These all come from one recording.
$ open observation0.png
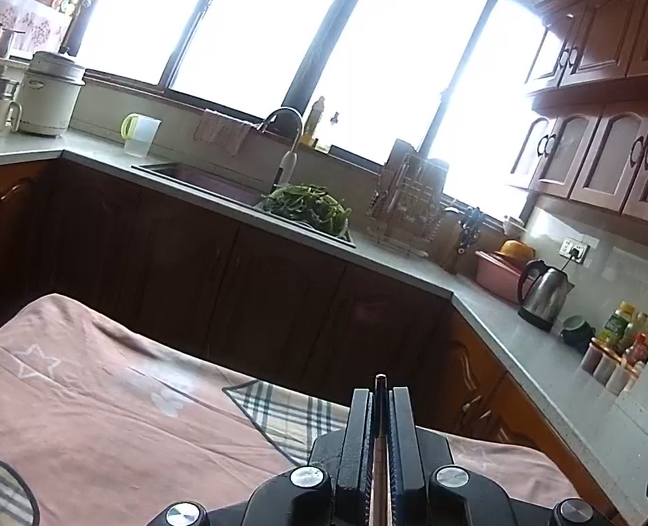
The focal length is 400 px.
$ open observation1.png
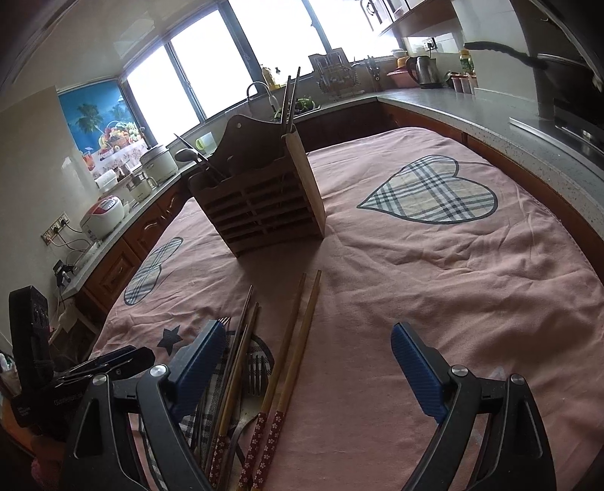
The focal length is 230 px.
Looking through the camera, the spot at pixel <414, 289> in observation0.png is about 1.3 m away.
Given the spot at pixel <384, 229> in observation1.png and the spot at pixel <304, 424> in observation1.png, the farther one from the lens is the spot at pixel <384, 229> in observation1.png.
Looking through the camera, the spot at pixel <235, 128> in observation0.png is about 1.7 m away.
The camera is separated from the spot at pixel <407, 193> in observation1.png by 0.3 m.
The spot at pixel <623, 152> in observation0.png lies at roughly 1.0 m from the camera.
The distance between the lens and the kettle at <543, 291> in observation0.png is 1.3 m.
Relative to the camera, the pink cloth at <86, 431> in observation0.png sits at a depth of 0.3 m.
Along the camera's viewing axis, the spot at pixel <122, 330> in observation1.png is 0.3 m out.
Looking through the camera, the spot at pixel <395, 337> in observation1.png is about 0.1 m away.
